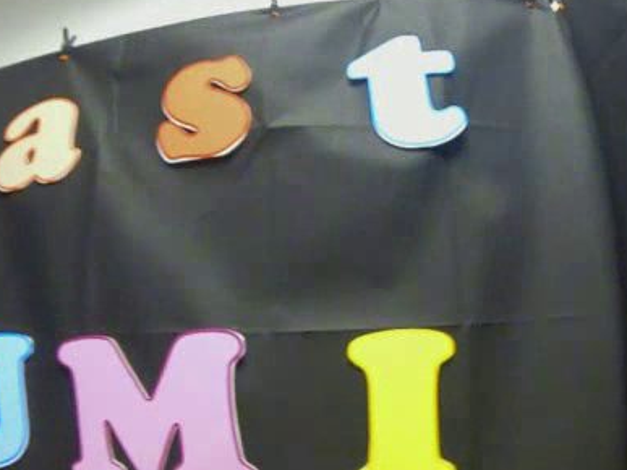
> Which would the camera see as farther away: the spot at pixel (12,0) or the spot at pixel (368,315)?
The spot at pixel (12,0).
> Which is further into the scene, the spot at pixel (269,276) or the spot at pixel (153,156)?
The spot at pixel (153,156).
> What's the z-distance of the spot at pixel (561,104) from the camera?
91.7 centimetres.
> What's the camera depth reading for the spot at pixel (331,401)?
79.8 centimetres.
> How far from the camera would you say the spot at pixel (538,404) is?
73.7 centimetres.
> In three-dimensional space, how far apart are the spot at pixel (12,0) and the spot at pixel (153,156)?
159.9 centimetres.
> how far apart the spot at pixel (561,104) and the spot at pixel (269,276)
67.6 centimetres.
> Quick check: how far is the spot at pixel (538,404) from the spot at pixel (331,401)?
34.0 centimetres.
